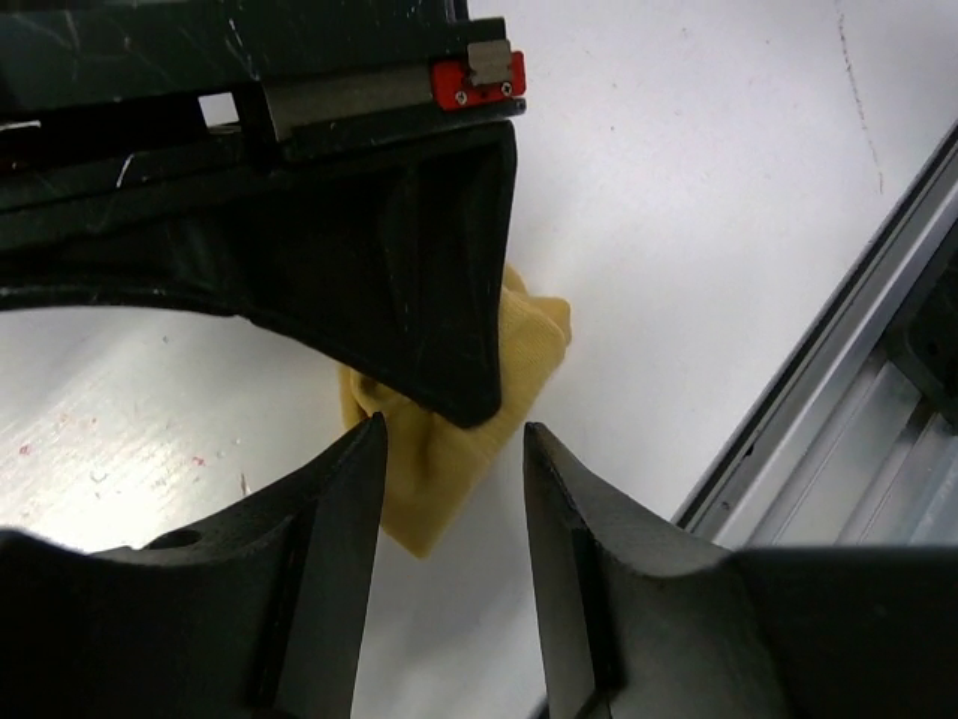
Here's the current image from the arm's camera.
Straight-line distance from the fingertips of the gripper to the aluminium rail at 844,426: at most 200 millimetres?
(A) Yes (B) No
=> (A) Yes
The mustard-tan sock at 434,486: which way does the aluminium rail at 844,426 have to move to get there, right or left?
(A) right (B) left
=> (B) left
